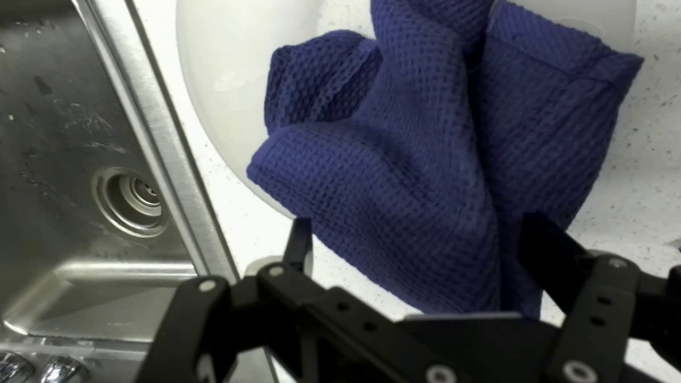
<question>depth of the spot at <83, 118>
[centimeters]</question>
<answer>The camera is 50.2 cm from the spot at <83, 118>.</answer>
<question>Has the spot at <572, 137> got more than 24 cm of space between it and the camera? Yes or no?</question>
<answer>No</answer>
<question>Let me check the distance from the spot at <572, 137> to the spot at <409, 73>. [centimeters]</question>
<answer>Roughly 7.0 cm.</answer>
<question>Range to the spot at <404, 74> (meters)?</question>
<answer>That's 0.175 m.</answer>
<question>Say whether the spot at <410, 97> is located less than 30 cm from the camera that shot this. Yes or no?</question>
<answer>Yes</answer>
